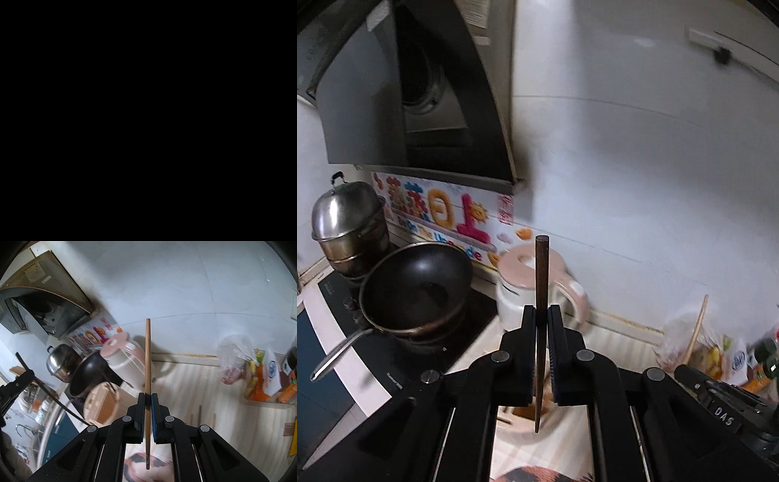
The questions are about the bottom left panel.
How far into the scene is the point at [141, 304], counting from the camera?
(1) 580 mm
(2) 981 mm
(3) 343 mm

(3) 343 mm

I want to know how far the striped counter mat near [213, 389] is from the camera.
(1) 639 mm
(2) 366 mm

(2) 366 mm

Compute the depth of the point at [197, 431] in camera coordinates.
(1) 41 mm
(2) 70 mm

(2) 70 mm

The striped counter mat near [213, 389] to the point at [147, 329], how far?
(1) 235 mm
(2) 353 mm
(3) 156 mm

(2) 353 mm

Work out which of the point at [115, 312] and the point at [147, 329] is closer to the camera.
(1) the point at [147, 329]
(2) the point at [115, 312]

(1) the point at [147, 329]

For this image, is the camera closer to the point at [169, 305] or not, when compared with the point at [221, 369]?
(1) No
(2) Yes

(2) Yes

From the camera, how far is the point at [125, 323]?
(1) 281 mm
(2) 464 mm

(2) 464 mm

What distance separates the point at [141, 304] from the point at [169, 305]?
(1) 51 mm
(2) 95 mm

(2) 95 mm

